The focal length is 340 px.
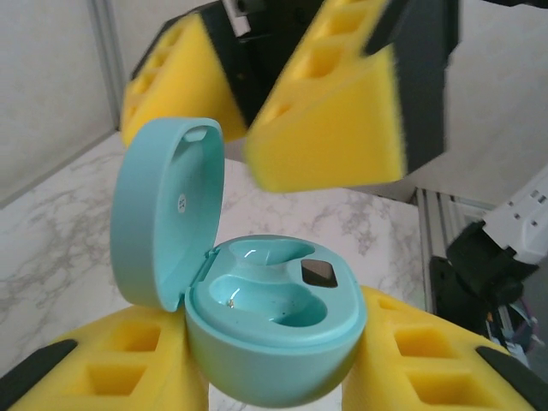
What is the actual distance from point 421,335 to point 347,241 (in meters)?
0.53

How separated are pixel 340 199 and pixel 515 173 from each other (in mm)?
351

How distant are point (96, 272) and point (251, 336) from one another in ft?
1.64

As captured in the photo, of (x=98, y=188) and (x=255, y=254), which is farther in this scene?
(x=98, y=188)

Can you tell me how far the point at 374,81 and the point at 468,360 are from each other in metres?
0.06

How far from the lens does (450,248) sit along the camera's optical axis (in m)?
0.44

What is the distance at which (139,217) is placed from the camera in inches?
2.39

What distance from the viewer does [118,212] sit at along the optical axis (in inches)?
2.39

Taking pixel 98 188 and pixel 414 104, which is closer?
pixel 414 104

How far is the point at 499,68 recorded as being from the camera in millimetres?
566

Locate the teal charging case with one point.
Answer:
(274, 335)

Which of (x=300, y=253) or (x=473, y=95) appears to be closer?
(x=300, y=253)

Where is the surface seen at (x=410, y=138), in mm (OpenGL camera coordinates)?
(34, 16, -81)

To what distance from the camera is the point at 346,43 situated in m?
0.07

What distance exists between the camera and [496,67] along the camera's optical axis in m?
0.57

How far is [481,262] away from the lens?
0.40m

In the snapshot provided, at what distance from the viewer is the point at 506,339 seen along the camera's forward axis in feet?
1.45

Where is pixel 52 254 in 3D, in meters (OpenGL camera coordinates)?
(-0.330, -0.075, -0.501)
